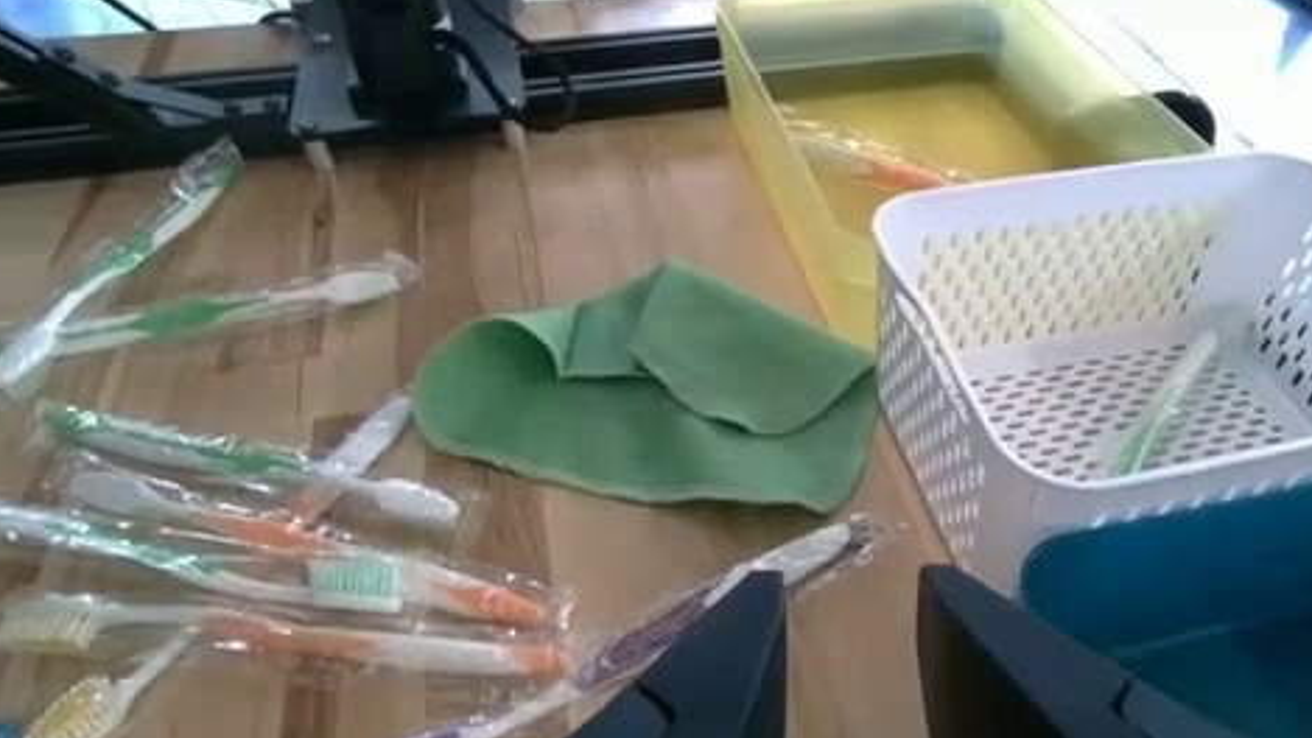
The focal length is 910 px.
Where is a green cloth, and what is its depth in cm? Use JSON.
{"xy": [658, 392], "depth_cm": 37.4}
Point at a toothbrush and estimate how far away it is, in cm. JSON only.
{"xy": [74, 728], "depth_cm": 26.8}
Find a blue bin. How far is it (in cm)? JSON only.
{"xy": [1279, 599], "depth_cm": 30.6}
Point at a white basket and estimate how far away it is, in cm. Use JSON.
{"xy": [1061, 275], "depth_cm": 37.5}
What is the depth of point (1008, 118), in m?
0.54
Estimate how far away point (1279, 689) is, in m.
0.29
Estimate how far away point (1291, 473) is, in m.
0.27
